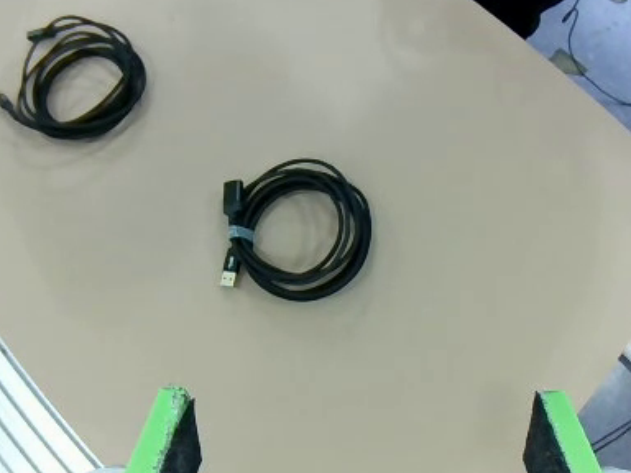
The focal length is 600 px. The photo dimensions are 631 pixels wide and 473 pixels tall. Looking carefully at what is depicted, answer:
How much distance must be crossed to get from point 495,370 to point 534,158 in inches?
8.55

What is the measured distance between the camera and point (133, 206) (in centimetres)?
53.6

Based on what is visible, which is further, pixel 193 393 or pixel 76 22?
pixel 76 22

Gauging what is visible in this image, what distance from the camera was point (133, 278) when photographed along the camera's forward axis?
0.51 m

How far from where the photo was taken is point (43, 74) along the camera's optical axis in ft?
1.87

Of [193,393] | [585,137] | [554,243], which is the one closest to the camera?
[193,393]

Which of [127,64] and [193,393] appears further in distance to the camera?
[127,64]

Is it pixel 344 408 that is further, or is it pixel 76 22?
pixel 76 22

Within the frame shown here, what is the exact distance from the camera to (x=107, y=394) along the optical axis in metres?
0.48

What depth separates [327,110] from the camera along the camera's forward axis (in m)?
0.57

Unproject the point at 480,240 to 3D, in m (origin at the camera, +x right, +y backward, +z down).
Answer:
(0.153, -0.537, 0.003)

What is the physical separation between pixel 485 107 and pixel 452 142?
58mm

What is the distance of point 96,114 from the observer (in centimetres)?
54.1

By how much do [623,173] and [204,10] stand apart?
481 millimetres

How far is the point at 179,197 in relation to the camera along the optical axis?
1.771 ft

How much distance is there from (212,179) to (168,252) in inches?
3.12

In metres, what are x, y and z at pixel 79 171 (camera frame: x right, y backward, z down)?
(-0.229, -0.546, -0.063)

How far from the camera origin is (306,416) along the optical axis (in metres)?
0.48

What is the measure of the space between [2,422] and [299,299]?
1.315 ft

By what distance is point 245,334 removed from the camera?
50.2 cm

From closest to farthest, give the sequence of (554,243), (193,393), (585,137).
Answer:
(193,393)
(554,243)
(585,137)

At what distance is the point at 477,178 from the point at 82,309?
0.39 metres

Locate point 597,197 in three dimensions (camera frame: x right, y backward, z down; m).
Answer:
(0.284, -0.556, -0.040)
